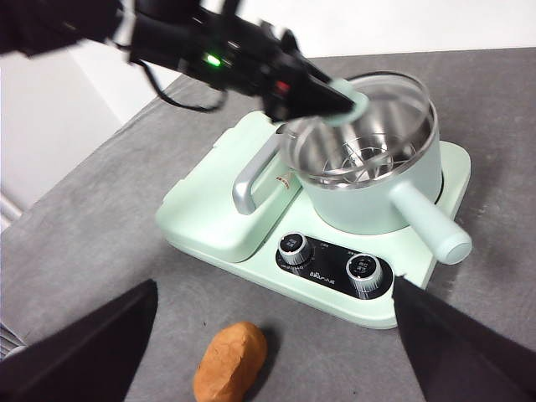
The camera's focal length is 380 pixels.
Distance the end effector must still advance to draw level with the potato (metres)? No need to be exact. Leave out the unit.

0.19

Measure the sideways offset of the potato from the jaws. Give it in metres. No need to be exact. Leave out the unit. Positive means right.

-0.04

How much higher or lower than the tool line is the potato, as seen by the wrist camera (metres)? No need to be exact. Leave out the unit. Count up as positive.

-0.22

